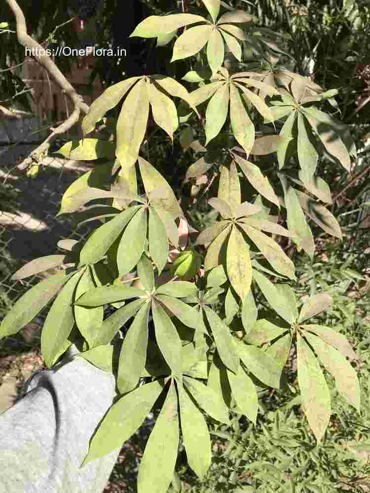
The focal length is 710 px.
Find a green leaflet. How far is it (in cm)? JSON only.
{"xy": [313, 389], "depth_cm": 84.6}
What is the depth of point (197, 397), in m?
0.820
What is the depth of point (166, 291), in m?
0.829
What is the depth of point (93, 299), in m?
0.813
